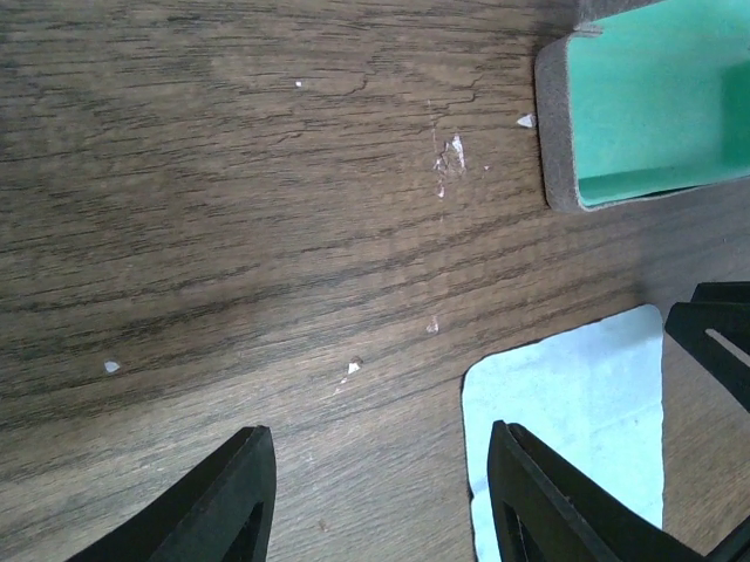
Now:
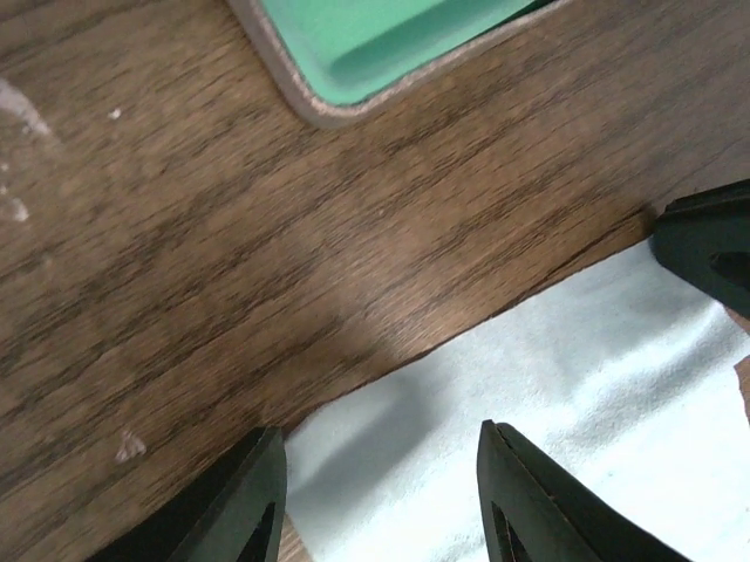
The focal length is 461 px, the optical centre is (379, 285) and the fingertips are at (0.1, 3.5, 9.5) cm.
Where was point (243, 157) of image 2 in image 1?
[519, 208]
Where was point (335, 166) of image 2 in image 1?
[547, 228]
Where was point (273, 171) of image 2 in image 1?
[527, 219]
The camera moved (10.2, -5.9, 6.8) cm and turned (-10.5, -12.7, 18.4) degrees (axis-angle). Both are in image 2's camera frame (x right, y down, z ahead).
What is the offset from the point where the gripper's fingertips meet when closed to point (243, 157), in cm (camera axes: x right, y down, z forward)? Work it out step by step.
In image 1: (519, 208)
Lens distortion: small
Without the rotation = (519, 208) rotated by (10.5, 12.7, -18.4) degrees = (599, 40)
Parallax in x = 599 − 243 = 356 px
Pixels from centre = 599 − 379 = 220 px
Depth = (focal length × move right − pixels from centre × move ahead) / parallax = (461 × 10.2 − 220 × 6.8) / 356 = (4702.2 − 1496) / 356 = 3206.2 / 356 = 9.0 cm
Right of the camera = (x − centre x) × depth / focal length = (243 − 379) × 9.0 / 461 = -2.7 cm
Down from the camera = (y − centre y) × depth / focal length = (157 − 285) × 9.0 / 461 = -2.5 cm
Offset = (right, down, depth) − fingertips = (-2.7, -2.5, 9.0) − (0.1, 3.5, 9.5) = (-2.8, -6.0, -0.5) cm
Would closing now pinch that exact spot? no
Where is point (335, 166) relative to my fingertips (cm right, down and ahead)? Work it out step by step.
In image 1: (547, 228)
Lens distortion: small
Without the rotation = (547, 228) rotated by (10.5, 12.7, -18.4) degrees = (640, 50)
Parallax in x = 640 − 335 = 305 px
Pixels from centre = 640 − 379 = 261 px
Depth = (focal length × move right − pixels from centre × move ahead) / parallax = (461 × 10.2 − 261 × 6.8) / 305 = (4702.2 − 1774.8) / 305 = 2927.4 / 305 = 9.6 cm
Right of the camera = (x − centre x) × depth / focal length = (335 − 379) × 9.6 / 461 = -0.9 cm
Down from the camera = (y − centre y) × depth / focal length = (166 − 285) × 9.6 / 461 = -2.5 cm
Offset = (right, down, depth) − fingertips = (-0.9, -2.5, 9.6) − (0.1, 3.5, 9.5) = (-1.0, -6.0, 0.1) cm
Would closing now pinch that exact spot? no
